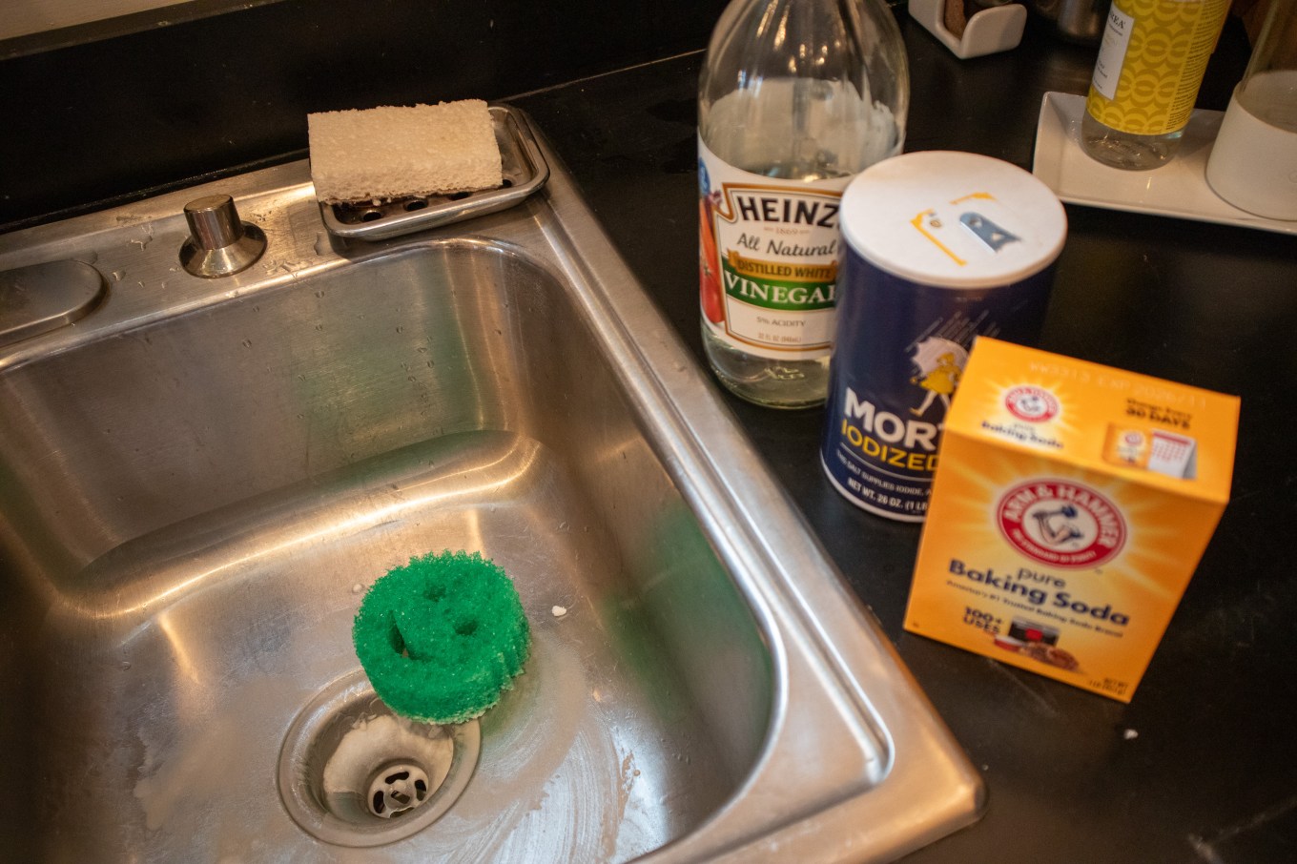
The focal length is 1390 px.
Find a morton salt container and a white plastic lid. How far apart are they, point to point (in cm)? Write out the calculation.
Morton salt container: pixel (926, 309), depth ≈ 51.9 cm
White plastic lid: pixel (954, 218), depth ≈ 52.8 cm
Difference across the image ≈ 3.7 cm
Depth difference = 52.8 - 51.9 = 0.9 cm
Straight-line distance = sqrt(difference across the image^2 + depth difference^2) = sqrt(3.7^2 + 0.9^2) = 3.8 cm
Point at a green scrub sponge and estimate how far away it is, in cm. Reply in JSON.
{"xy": [442, 636], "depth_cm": 74.9}
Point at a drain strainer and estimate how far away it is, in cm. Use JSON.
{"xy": [370, 769], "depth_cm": 76.6}
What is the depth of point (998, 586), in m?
0.53
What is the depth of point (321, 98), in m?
0.83
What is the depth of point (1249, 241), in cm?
73.6
